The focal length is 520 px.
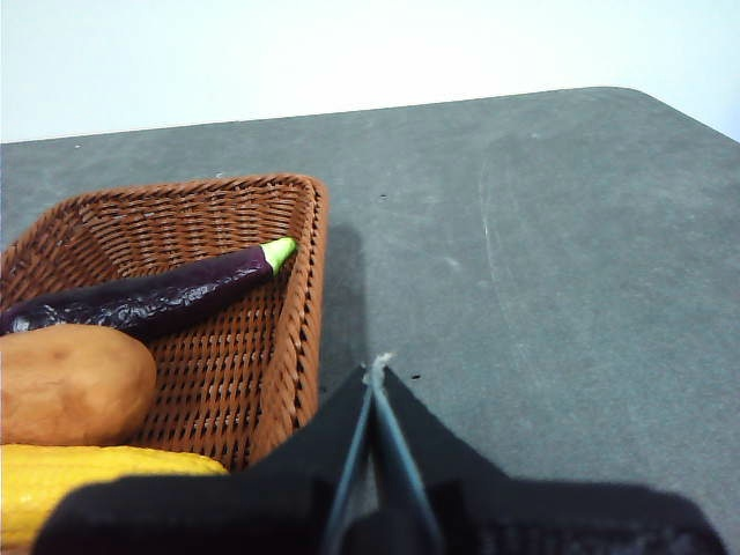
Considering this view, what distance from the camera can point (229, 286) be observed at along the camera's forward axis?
31.8 cm

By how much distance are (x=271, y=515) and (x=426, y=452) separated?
3.8cm

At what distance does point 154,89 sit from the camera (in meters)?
0.671

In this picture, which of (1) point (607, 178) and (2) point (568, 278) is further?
(1) point (607, 178)

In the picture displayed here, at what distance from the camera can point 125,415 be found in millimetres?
225

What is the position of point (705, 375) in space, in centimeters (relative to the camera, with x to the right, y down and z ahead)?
(17.3, 5.3, 27.8)

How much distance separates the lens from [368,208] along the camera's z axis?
46.7 cm

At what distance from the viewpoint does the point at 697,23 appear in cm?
66.7

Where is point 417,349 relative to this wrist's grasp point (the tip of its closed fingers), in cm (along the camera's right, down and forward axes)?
(2.3, 1.8, 17.7)

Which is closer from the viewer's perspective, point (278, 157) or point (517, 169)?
point (517, 169)

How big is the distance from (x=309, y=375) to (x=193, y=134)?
1.814 feet

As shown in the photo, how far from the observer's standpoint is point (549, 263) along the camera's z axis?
0.375 metres

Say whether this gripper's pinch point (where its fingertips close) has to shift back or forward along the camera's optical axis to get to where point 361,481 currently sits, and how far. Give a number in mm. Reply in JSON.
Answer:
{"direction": "back", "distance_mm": 30}

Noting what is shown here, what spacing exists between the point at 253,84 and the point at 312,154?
6.37 inches

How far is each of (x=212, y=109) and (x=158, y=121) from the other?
2.91 inches

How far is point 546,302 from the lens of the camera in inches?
13.34

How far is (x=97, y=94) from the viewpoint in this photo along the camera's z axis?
0.668m

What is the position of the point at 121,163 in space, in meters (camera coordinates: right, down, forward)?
(-0.296, -0.129, 0.603)

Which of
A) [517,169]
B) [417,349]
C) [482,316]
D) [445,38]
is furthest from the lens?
[445,38]

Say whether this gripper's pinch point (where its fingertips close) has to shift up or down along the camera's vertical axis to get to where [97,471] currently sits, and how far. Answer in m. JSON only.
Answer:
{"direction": "down", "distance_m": 0.047}

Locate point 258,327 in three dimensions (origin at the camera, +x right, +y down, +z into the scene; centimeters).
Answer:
(-7.5, 3.3, 32.6)

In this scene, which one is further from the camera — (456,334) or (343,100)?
(343,100)

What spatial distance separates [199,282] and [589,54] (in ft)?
1.985

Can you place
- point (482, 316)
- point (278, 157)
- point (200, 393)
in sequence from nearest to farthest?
point (200, 393) → point (482, 316) → point (278, 157)

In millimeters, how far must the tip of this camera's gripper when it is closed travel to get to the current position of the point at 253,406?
155

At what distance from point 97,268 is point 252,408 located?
0.173 metres

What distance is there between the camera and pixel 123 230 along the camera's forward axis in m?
0.369
